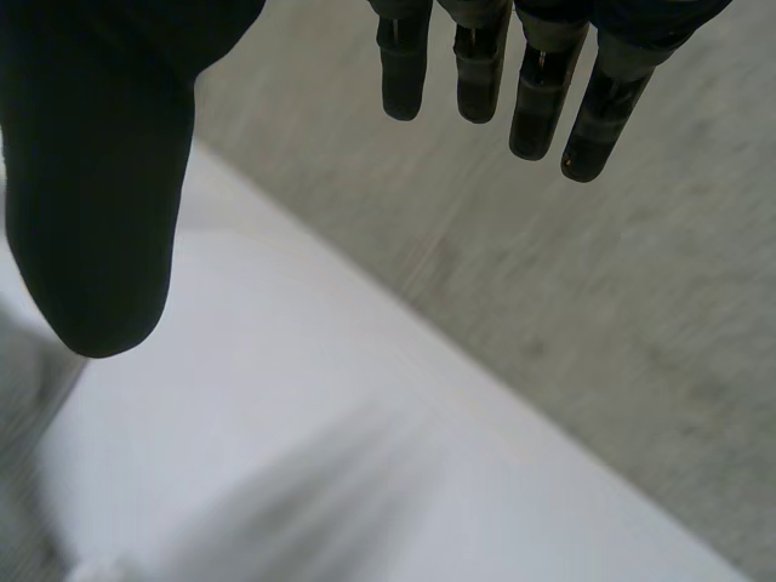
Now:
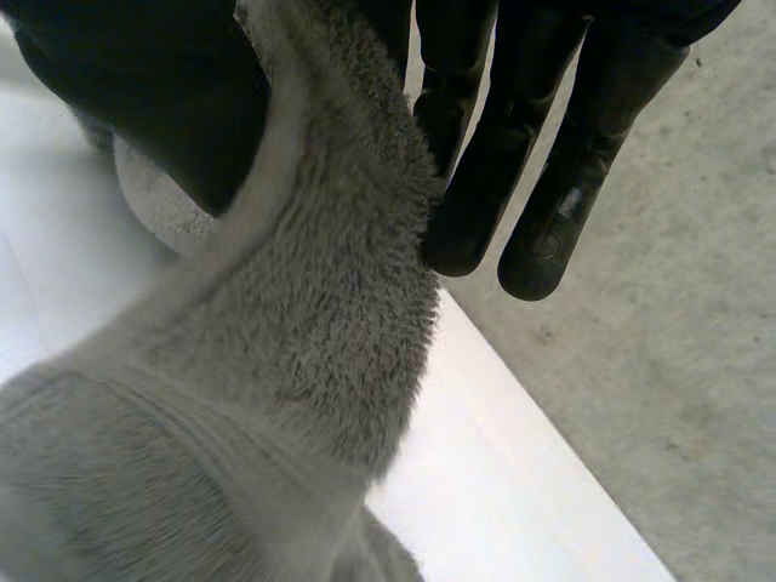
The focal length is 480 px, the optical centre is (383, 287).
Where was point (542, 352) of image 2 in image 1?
[539, 364]
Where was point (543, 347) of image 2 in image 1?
[539, 359]
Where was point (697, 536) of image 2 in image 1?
[741, 515]
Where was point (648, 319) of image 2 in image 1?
[634, 308]
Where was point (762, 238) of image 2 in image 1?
[720, 206]
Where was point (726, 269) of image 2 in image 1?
[696, 243]
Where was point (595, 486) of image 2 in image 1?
[627, 489]
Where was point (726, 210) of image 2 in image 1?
[680, 187]
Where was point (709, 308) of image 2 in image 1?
[690, 284]
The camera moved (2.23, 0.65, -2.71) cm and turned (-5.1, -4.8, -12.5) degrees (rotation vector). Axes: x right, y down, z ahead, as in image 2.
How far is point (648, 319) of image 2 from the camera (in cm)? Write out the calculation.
Match in image 1: (634, 308)
Lens distortion: small
With the camera's turn undone = (634, 308) rotated by (5.1, 4.8, 12.5) degrees = (679, 326)
Disparity in x = 679 - 648 = 31 px
Pixels from centre = 679 - 383 = 296 px
Depth = (focal length · move right - pixels from centre · move ahead) / disparity = (480 · 2.23 - 296 · (-2.71)) / 31 = (1070.4 - (-802.16)) / 31 = 1872.56 / 31 = 60.4 cm
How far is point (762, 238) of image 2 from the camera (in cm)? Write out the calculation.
Match in image 1: (720, 206)
Lens distortion: small
With the camera's turn undone = (720, 206) rotated by (5.1, 4.8, 12.5) degrees = (804, 241)
Disparity in x = 804 - 762 = 42 px
Pixels from centre = 804 - 383 = 421 px
Depth = (focal length · move right - pixels from centre · move ahead) / disparity = (480 · 2.23 - 421 · (-2.71)) / 42 = (1070.4 - (-1140.91)) / 42 = 2211.31 / 42 = 52.7 cm
